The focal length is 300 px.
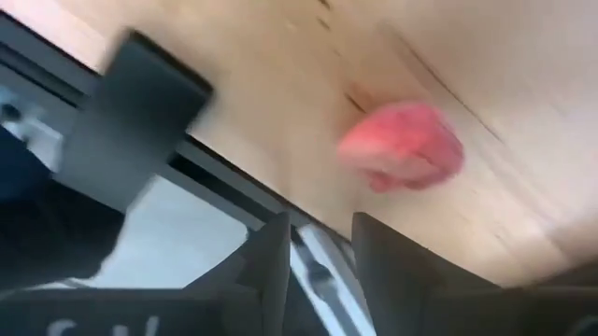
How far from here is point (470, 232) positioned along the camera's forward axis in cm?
11.6

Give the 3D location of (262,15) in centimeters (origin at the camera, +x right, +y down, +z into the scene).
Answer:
(-0.8, -3.6, 7.0)

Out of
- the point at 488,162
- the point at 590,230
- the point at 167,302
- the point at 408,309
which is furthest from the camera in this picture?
the point at 590,230

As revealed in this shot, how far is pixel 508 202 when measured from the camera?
0.347 ft

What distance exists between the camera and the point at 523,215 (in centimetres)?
11.0

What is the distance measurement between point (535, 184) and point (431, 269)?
0.219 feet

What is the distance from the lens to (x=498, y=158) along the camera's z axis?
95mm

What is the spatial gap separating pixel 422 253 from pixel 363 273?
0.026m

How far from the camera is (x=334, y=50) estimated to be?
0.245ft

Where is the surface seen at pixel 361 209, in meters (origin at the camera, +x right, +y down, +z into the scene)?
(0.024, 0.014, 0.109)

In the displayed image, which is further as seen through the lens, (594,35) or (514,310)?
(594,35)

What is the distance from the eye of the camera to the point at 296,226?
0.112 m

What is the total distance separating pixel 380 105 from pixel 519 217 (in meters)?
0.074

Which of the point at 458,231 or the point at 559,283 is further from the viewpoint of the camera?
the point at 559,283

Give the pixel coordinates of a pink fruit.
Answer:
[403,147]

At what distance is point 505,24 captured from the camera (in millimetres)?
71

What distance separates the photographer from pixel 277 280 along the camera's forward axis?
7.3 cm
